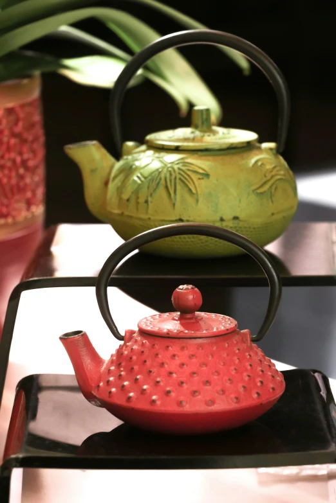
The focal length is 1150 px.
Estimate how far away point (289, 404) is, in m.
0.80
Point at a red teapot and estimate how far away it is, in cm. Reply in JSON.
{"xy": [181, 354], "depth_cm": 73.4}
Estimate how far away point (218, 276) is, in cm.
92.9
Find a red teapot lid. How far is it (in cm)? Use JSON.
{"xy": [186, 318], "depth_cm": 75.9}
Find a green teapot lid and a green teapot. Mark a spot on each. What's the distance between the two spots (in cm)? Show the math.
Green teapot lid: at (201, 135), depth: about 99.2 cm
Green teapot: at (192, 168), depth: about 96.2 cm
Offset across the image: about 3.2 cm
Depth offset = 99.2 - 96.2 = 3.0 cm
Straight-line distance = sqrt(offset across the image^2 + depth offset^2) = sqrt(3.2^2 + 3.0^2) = 4.4 cm
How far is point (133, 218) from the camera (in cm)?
97.5
